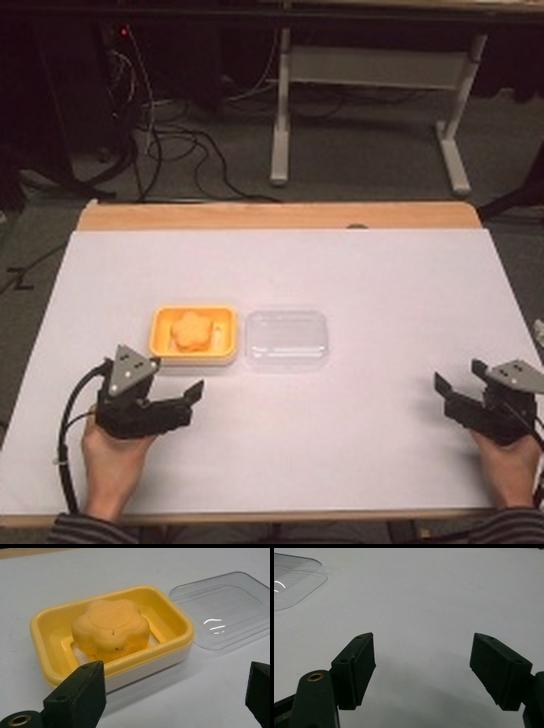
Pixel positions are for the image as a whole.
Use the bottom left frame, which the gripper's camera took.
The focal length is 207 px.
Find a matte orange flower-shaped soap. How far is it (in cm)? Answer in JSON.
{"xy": [110, 629], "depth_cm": 16.1}
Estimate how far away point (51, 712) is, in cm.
6.5
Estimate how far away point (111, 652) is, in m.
0.159
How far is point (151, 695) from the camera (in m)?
0.180
